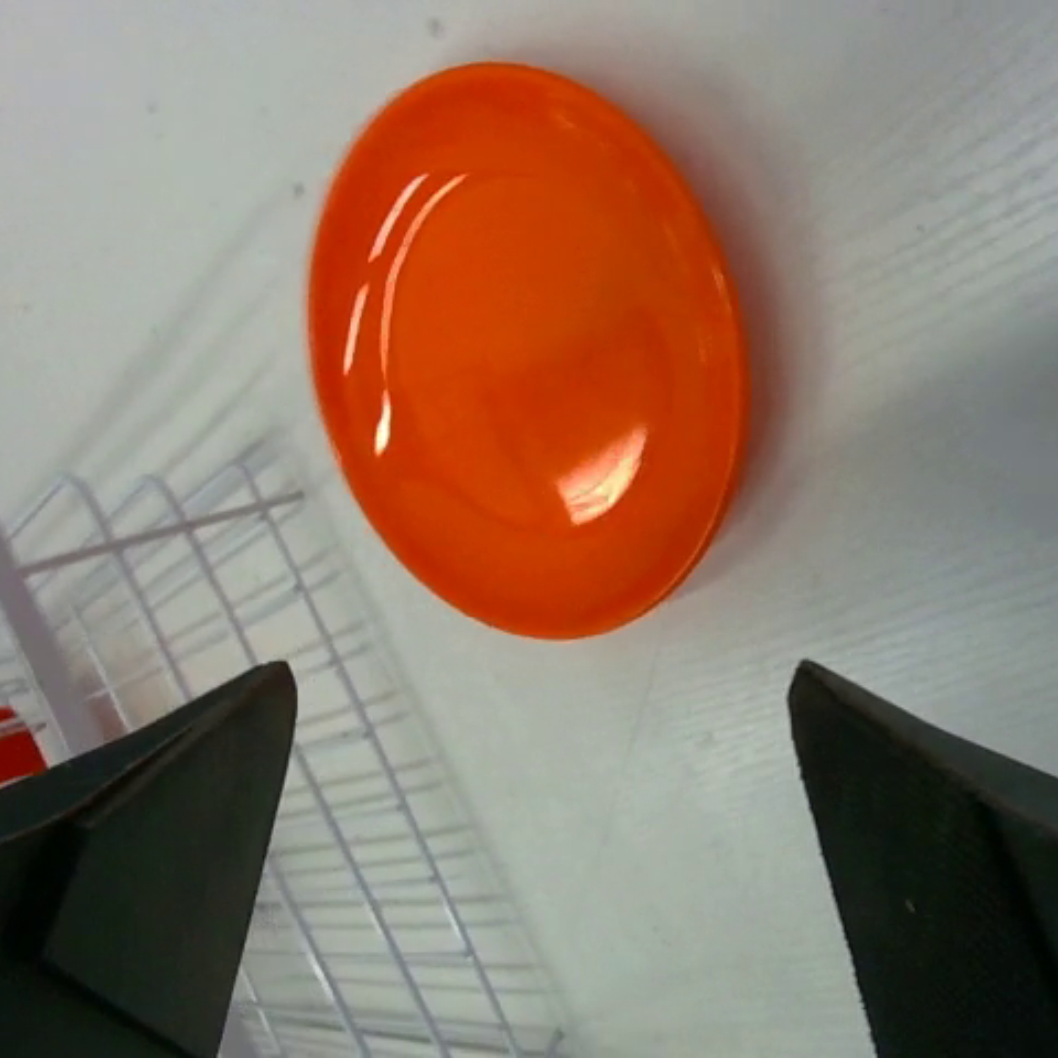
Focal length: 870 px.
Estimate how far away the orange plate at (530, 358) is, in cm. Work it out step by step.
Actual size ~ 14.5 cm
Edges: (461, 66), (592, 633)
Size in pixels = sqrt((592 - 461)**2 + (633 - 66)**2) = 582 px
Depth = focal length * actual size / size in pixels = 870 * 14.5 / 582 = 21.7 cm
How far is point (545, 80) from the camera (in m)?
0.20
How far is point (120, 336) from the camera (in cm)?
37.1
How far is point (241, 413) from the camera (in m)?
0.33
